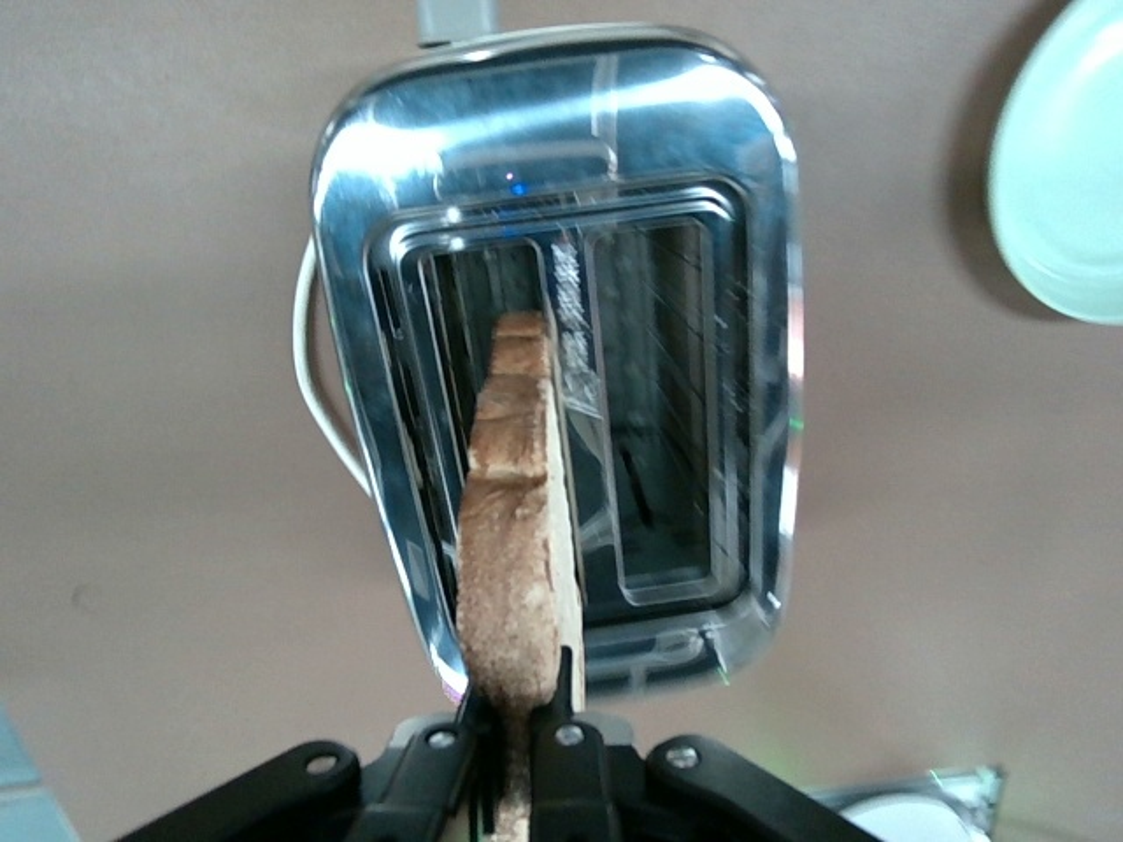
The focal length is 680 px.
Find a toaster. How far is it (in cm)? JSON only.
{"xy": [593, 176], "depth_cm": 19.7}
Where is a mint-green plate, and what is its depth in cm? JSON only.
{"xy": [1058, 139], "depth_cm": 37.0}
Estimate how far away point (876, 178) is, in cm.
38.1
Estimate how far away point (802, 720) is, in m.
0.546
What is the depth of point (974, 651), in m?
0.530
